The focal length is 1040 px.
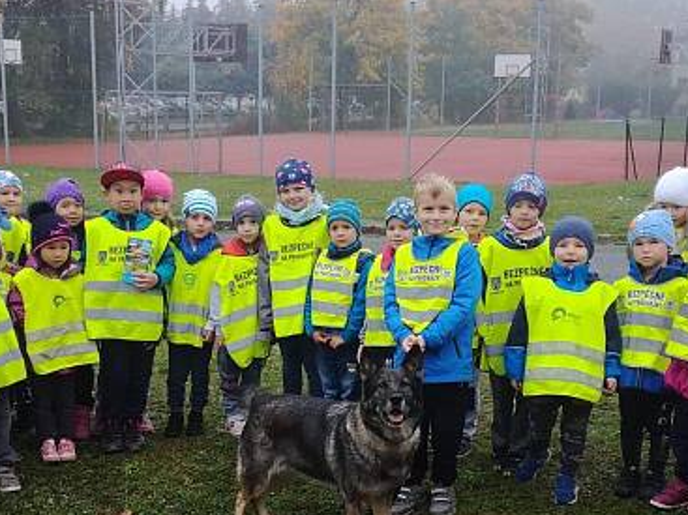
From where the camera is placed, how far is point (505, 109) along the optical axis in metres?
43.3

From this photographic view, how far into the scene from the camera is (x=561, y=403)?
21.7ft

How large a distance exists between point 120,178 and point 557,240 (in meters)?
3.19

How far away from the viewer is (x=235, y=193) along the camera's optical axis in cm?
2233

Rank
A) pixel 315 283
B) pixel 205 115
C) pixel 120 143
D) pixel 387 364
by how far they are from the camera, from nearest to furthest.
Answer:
1. pixel 387 364
2. pixel 315 283
3. pixel 120 143
4. pixel 205 115

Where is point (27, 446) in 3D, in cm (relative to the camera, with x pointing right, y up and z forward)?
(-243, -145, 781)

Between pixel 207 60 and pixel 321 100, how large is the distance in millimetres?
4499

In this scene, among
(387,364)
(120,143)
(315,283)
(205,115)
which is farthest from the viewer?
(205,115)

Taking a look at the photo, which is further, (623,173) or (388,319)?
(623,173)

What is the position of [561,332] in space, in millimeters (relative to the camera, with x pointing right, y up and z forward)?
(1345, -469, 6415)

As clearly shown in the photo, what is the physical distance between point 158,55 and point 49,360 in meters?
23.0

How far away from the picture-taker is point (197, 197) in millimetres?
8001

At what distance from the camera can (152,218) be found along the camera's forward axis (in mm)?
7899

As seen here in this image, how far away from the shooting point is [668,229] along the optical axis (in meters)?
6.47

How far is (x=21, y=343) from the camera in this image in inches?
290

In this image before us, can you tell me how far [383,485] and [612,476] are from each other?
7.04 ft

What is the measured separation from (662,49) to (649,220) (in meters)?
22.4

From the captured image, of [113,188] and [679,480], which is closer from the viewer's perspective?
[679,480]

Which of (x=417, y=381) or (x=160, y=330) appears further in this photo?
(x=160, y=330)

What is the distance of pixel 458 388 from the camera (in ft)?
20.8

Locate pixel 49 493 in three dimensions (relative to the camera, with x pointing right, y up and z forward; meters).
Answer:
(-2.00, -1.60, 6.89)

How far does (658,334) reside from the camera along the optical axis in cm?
634

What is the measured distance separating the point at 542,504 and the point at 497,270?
5.38 feet
